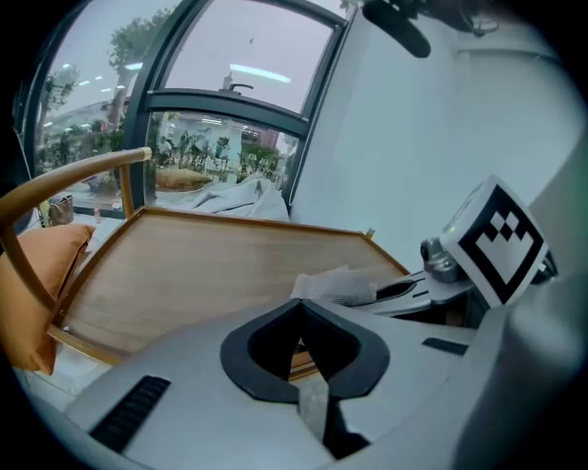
camera range to the point at 280,242 (cm) = 28.7
estimated depth of the point at 226,237 (cm) = 24.6
est. distance the point at 288,146 to the point at 281,239 (cm) = 64.2
nearer item, the point at 313,194 vs the point at 340,325 = point at 340,325
the point at 323,112 / the point at 313,194 distance (cm) = 40.8
